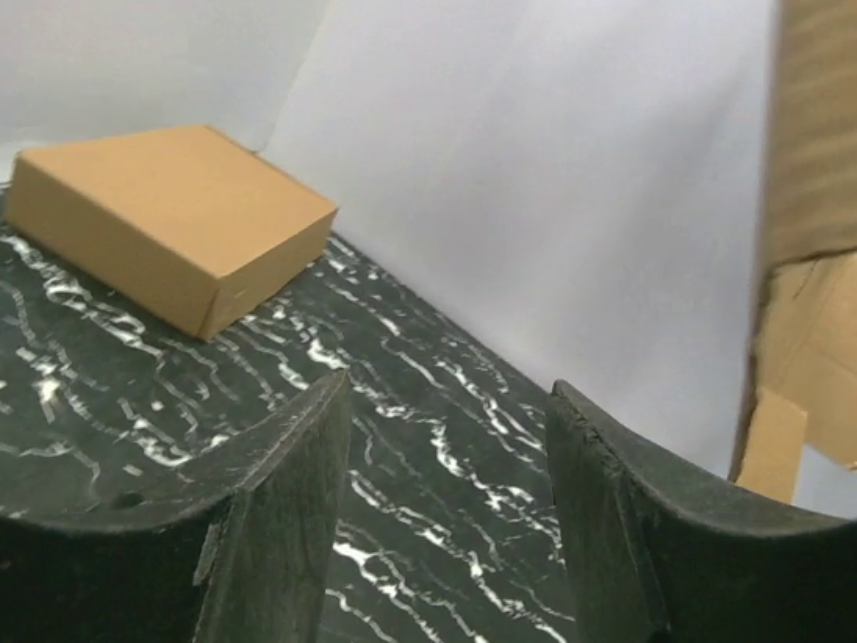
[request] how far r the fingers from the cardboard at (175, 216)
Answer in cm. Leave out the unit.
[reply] 43.1
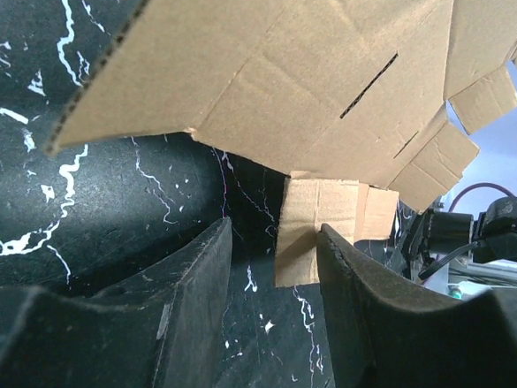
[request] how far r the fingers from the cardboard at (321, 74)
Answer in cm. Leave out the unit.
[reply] 6.8
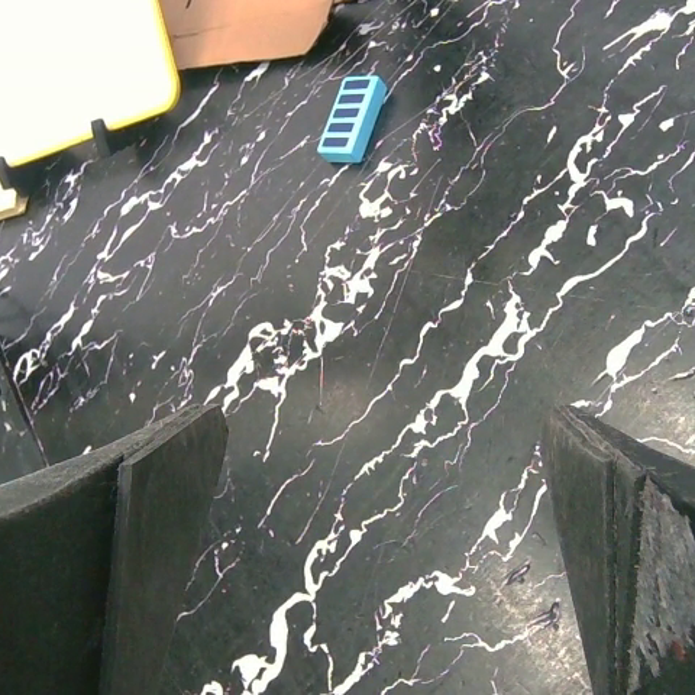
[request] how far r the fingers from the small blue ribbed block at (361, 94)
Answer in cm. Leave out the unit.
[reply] 29.5
